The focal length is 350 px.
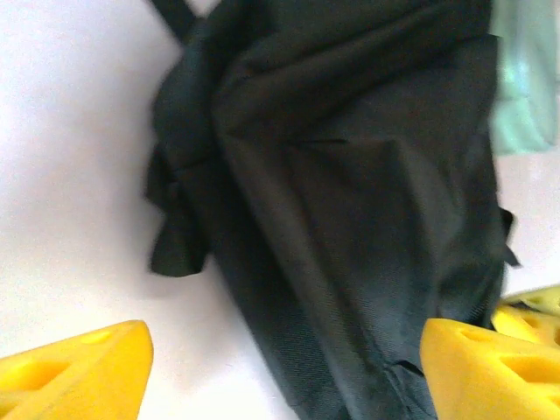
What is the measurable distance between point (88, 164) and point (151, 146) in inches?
1.25

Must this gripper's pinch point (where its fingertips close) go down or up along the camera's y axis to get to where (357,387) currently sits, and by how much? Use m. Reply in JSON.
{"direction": "down", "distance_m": 0.058}

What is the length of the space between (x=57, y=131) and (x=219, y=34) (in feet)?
0.269

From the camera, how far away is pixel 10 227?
0.446 ft

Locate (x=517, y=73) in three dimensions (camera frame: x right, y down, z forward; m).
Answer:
(0.290, -0.166, 0.416)

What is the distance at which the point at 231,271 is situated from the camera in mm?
182

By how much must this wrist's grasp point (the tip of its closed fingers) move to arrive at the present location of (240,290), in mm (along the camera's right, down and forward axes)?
(-23, 9, 92)

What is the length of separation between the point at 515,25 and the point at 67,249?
52.8cm

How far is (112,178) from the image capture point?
163 millimetres

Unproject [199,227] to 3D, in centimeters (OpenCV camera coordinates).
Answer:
(-4.1, 0.9, 17.4)

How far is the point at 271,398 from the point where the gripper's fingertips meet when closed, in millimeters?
165

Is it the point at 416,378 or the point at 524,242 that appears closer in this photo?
the point at 416,378

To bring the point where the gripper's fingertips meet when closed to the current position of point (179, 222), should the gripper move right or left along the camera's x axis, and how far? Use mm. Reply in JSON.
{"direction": "left", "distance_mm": 50}

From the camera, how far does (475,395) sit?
69 mm

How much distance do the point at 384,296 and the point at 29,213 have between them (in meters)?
0.166

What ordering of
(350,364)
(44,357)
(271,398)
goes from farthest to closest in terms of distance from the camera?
1. (271,398)
2. (350,364)
3. (44,357)

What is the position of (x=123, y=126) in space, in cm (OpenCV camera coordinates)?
(-7.6, -4.1, 16.7)

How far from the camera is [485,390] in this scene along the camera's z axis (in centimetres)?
6.6

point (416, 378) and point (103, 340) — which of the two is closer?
point (103, 340)

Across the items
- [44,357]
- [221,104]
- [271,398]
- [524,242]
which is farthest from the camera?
[524,242]

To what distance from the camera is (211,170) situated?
0.546ft

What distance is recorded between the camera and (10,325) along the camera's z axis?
13.5 centimetres

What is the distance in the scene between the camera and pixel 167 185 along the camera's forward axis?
166 mm

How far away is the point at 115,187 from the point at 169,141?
35 millimetres

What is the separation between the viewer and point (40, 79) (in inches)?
5.66

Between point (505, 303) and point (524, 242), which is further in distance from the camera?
point (524, 242)

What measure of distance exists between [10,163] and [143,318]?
90 millimetres
